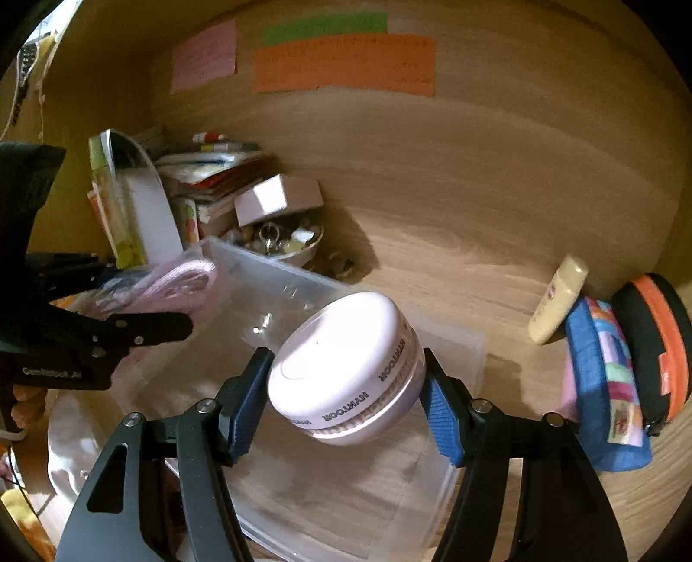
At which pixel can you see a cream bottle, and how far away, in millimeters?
(558, 297), 198 millimeters

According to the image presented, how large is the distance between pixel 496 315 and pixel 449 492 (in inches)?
9.20

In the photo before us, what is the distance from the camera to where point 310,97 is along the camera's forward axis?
9.29 inches

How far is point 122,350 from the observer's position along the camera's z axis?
9.2cm

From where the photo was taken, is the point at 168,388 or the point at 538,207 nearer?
the point at 168,388

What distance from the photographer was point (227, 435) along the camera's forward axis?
0.203 feet

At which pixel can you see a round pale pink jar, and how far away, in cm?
[346, 367], 7.7 cm

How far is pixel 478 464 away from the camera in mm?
48

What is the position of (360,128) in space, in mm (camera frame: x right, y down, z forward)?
(15, -156, 241)

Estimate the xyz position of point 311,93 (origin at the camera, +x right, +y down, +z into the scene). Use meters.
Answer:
(-0.036, -0.201, 0.233)

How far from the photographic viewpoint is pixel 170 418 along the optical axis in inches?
2.53

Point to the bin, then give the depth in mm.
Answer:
(242, 268), 232 mm

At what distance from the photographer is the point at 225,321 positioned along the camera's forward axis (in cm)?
25.3

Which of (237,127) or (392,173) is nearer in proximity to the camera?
(392,173)

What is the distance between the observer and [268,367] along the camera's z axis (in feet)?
0.326

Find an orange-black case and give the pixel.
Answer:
(658, 345)

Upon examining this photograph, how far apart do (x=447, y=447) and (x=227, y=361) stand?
0.681 ft

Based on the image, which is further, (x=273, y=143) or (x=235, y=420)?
(x=273, y=143)

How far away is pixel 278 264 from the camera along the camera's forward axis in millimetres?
206

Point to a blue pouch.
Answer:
[606, 380]

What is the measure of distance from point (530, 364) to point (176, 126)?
57.9 centimetres

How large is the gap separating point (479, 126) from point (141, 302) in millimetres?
298
